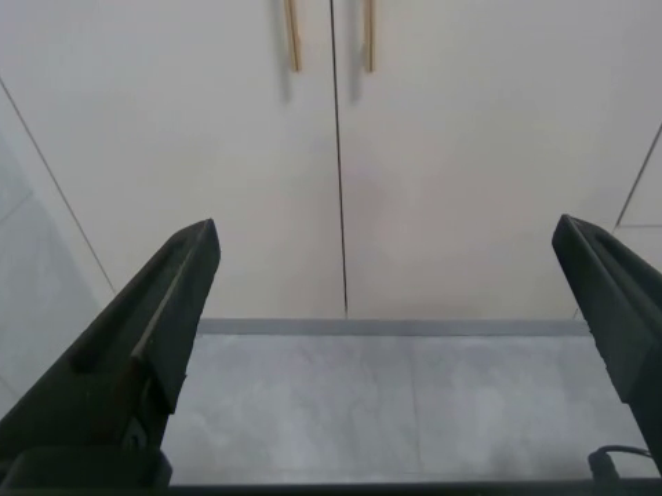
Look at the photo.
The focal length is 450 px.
Query: Relative to the camera, is the spot at pixel (282, 155) farther off than the spot at pixel (62, 295)?
A: Yes
B: No
Result: B
Query: Guess how far the spot at pixel (233, 87) is from the lens.
A: 54.9 centimetres
B: 92.5 centimetres
C: 155.9 centimetres
Result: A
Query: What is the depth value of the cupboard doors @ (328, 152)?
A: 37.7 centimetres
B: 60.4 centimetres
Result: B
Query: From this vantage point, how far off is the spot at pixel (366, 134)?
A: 58.2 centimetres
B: 32.5 centimetres
Result: A
Query: whats closer to the camera the spot at pixel (574, 429) or the spot at pixel (476, 166)
A: the spot at pixel (476, 166)
B: the spot at pixel (574, 429)
Result: A
Query: At what distance from the camera does the spot at pixel (482, 391) appear?
A: 133.1 centimetres
B: 210.3 centimetres
C: 84.2 centimetres
Result: C
Query: How far apart are the cupboard doors @ (328, 152) and the spot at pixel (574, 429) in real space, point to point?
A: 41.3 centimetres
B: 66.8 centimetres
Result: B
